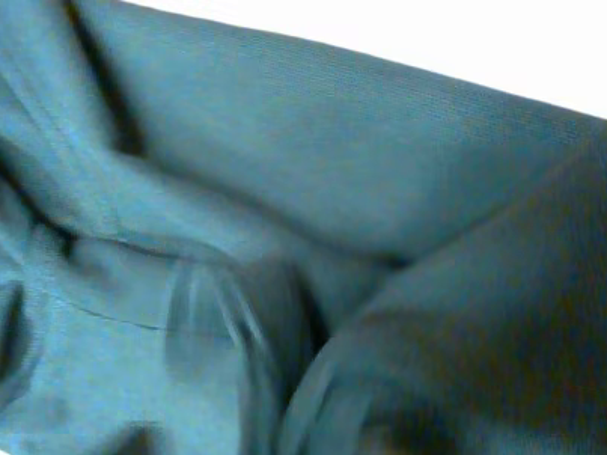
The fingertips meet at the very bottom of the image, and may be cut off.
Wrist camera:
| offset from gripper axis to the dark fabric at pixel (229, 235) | left by 0.4 inches, up by 0.6 inches |
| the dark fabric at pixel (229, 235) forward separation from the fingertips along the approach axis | 2.9 inches |
